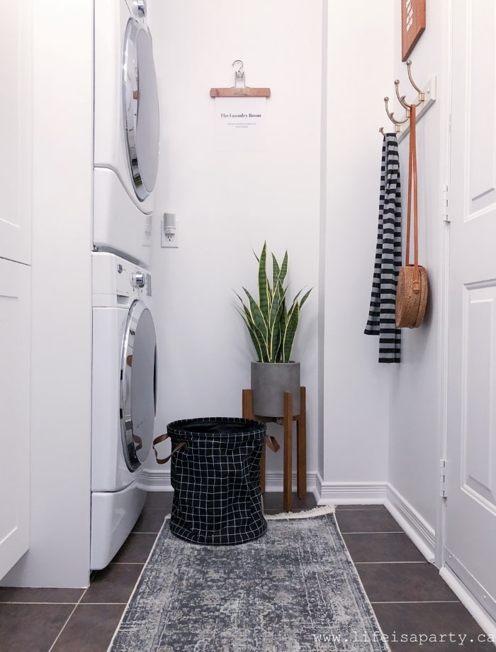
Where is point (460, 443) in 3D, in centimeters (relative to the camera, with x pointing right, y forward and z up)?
(58, 145, -32)

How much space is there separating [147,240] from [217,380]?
715mm

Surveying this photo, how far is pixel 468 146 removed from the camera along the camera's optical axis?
1.42 metres

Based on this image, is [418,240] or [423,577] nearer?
[423,577]

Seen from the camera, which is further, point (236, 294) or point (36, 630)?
point (236, 294)

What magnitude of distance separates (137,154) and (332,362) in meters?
1.09

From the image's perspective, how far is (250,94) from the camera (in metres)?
2.30

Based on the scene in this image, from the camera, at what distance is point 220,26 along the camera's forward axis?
2.31 m

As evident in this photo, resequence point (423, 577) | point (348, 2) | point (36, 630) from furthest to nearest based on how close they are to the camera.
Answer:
1. point (348, 2)
2. point (423, 577)
3. point (36, 630)

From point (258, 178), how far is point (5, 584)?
5.77ft

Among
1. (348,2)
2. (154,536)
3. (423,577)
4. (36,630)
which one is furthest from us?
(348,2)

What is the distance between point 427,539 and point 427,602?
12.9 inches

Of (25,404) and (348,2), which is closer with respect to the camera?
(25,404)

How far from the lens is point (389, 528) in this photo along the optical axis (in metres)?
1.87

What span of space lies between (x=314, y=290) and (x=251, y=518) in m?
1.02

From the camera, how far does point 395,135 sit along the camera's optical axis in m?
1.98

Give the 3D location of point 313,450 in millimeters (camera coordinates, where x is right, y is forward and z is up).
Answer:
(289, 2346, -550)

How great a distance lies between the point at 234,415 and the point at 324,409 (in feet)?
1.35

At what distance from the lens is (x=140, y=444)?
169cm

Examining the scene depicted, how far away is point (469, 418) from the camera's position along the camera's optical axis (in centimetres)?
140

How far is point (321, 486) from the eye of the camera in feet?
7.07

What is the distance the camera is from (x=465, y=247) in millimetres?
1422

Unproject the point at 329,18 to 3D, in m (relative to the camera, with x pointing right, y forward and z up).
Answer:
(0.33, 2.14, 1.24)
